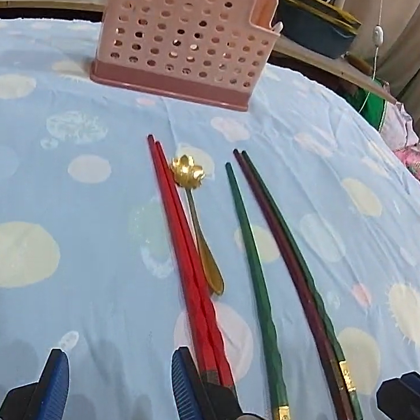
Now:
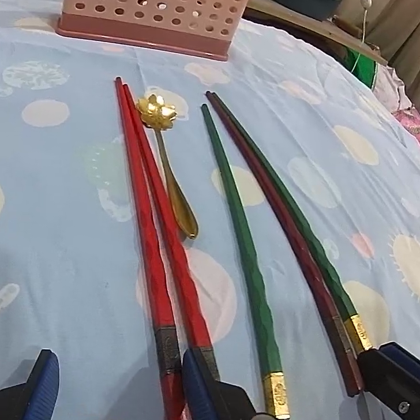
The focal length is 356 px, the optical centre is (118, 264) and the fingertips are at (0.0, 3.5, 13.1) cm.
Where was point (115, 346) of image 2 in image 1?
[158, 386]
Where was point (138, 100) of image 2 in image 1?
[172, 161]
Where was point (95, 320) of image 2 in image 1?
[142, 364]
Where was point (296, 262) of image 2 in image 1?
[303, 313]
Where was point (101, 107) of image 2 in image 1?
[138, 165]
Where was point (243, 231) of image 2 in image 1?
[260, 285]
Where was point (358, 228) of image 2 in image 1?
[358, 279]
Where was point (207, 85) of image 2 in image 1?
[231, 142]
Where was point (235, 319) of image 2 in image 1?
[251, 362]
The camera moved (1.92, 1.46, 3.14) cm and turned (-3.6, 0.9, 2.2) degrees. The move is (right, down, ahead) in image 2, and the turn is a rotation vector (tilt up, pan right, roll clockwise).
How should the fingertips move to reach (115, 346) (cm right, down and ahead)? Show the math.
Same point in image 1: (158, 386)
Lens distortion: small
Corrected for the turn = (158, 386) rotated by (3.6, -0.9, -2.2) degrees = (156, 360)
Shift in x = 156 - 115 = 41 px
Pixels from centre = 156 - 118 = 38 px
Depth = (focal length × move right - pixels from centre × move ahead) / shift = (356 × 1.92 - 38 × 3.14) / 41 = (683.52 - 119.32) / 41 = 564.2 / 41 = 13.8 cm
Right of the camera = (x - centre x) × depth / focal length = (115 - 118) × 13.8 / 356 = -0.1 cm
Down from the camera = (y - centre y) × depth / focal length = (346 - 264) × 13.8 / 356 = 3.2 cm
Offset = (right, down, depth) - fingertips = (-0.1, 3.2, 13.8) - (0.0, 3.5, 13.1) = (-0.1, -0.3, 0.7) cm
Is that point where the fingertips would close? maybe
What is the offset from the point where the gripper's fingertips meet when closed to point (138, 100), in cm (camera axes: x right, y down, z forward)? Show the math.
Same point in image 1: (172, 161)
Lens distortion: too large to triangulate
Depth by eye ≈ 21.9 cm
Right of the camera ≈ 1.3 cm
Down from the camera ≈ -10.9 cm
Offset = (right, down, depth) - fingertips = (1.3, -10.9, 21.9) - (0.0, 3.5, 13.1) = (1.3, -14.4, 8.8) cm
Is that point where the fingertips would close? no
